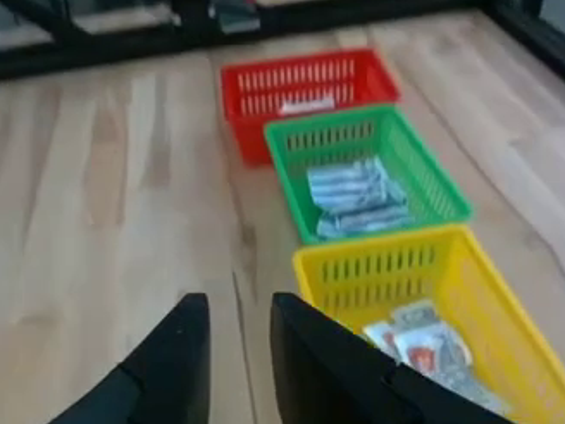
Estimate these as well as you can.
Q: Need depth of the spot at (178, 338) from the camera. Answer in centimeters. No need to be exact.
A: 8 centimeters.
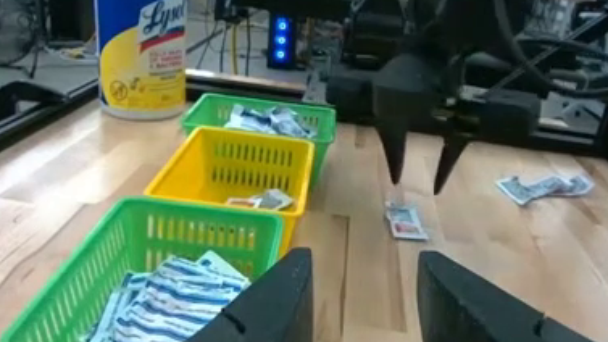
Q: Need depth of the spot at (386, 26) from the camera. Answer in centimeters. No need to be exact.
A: 51 centimeters.
